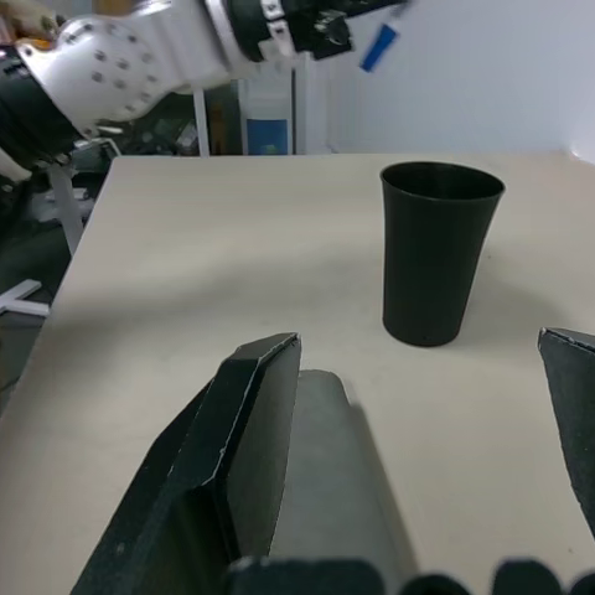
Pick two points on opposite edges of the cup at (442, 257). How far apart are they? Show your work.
Real size ≈ 12.9 cm
Edge pixels: (442, 163), (442, 345)
Apparent size = 345 − 163 = 182 px
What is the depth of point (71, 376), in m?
0.294
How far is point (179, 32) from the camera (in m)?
0.286
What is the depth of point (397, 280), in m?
0.329
